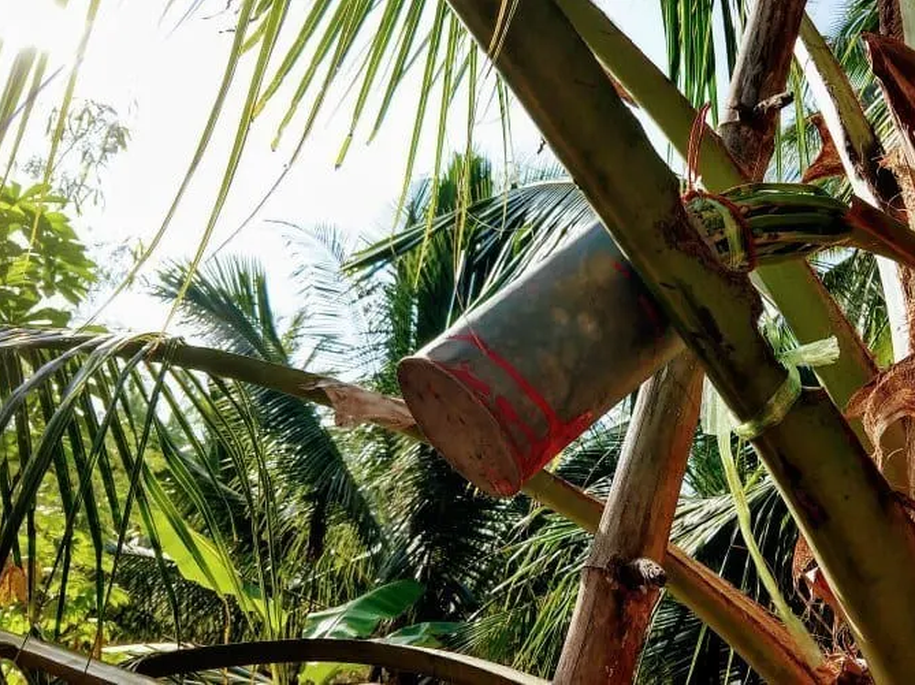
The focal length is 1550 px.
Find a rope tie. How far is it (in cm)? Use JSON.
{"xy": [717, 205], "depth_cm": 145.8}
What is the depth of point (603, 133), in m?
1.368
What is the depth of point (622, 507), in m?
2.161
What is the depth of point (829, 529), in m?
1.443
